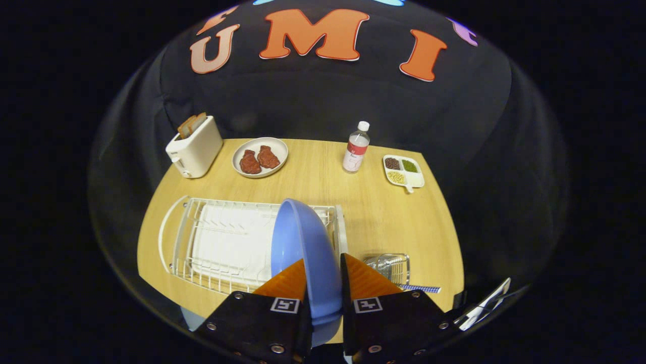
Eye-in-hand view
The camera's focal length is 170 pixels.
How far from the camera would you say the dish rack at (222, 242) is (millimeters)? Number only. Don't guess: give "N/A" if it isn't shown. 327
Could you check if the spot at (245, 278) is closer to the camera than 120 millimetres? no
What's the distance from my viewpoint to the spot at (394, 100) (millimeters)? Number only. 469
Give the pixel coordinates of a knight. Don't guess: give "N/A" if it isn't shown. N/A
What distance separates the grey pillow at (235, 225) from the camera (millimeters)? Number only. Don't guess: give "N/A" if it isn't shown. N/A
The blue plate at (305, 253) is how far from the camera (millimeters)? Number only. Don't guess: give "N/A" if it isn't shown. 97
